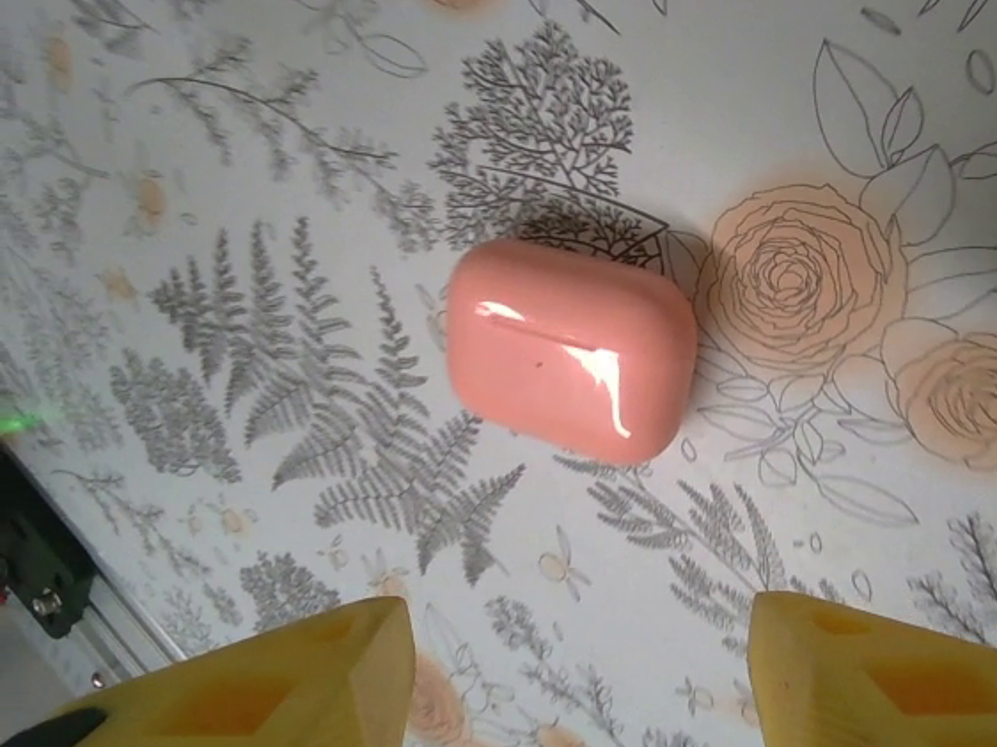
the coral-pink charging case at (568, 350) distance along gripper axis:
64 millimeters.
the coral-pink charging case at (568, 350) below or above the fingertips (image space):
Above.
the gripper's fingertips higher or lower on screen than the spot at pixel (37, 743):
Higher.
